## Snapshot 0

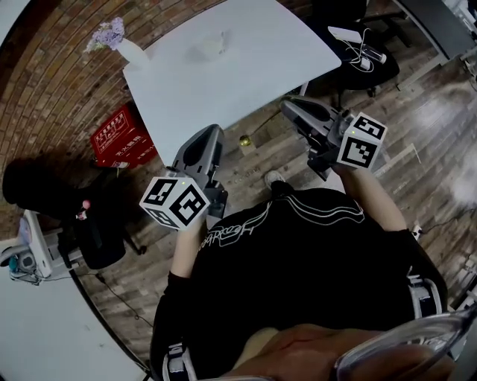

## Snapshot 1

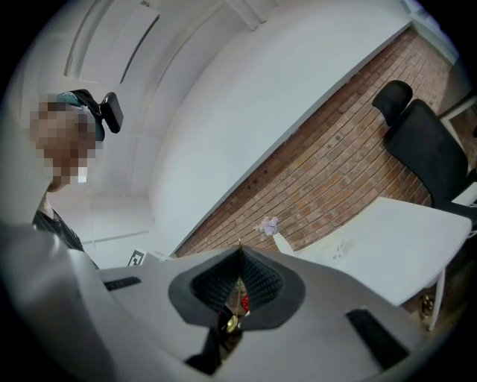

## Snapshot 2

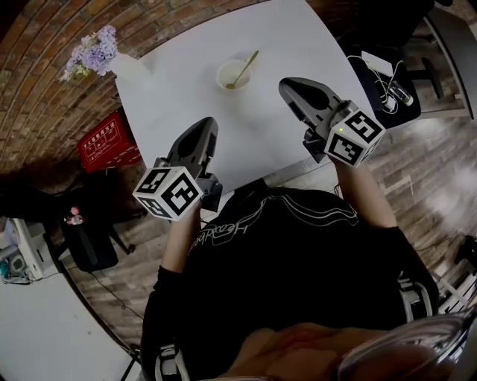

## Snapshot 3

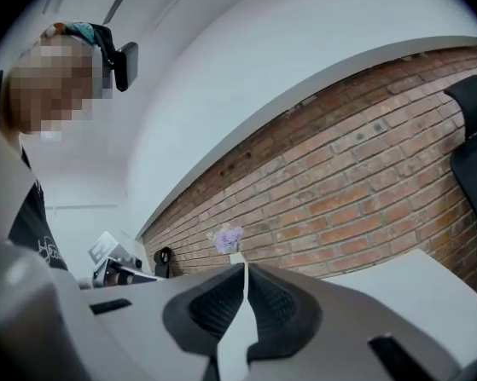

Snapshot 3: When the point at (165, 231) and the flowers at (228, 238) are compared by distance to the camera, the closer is the flowers at (228, 238).
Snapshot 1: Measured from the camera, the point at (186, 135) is 130.0 cm away.
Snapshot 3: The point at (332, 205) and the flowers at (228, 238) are 41.5 cm apart.
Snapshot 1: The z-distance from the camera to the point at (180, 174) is 138.2 cm.
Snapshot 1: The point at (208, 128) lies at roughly 103.6 cm from the camera.
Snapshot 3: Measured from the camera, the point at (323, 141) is 43.1 cm away.
